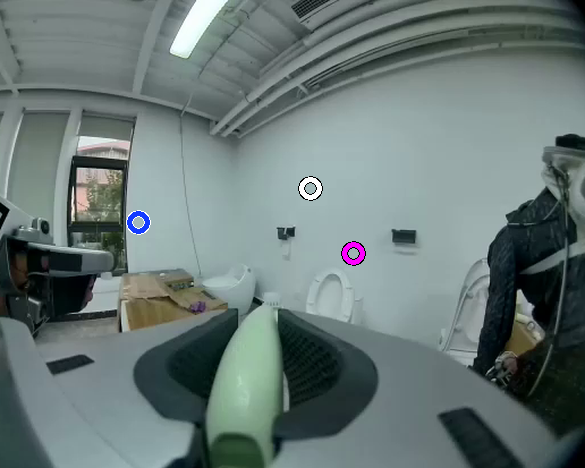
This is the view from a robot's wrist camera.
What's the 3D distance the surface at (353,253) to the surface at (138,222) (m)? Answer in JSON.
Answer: {"result_m": 2.35}
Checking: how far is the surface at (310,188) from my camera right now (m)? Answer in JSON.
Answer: {"result_m": 1.77}
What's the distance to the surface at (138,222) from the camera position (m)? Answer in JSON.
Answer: {"result_m": 1.53}
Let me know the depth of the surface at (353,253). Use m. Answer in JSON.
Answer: {"result_m": 1.53}
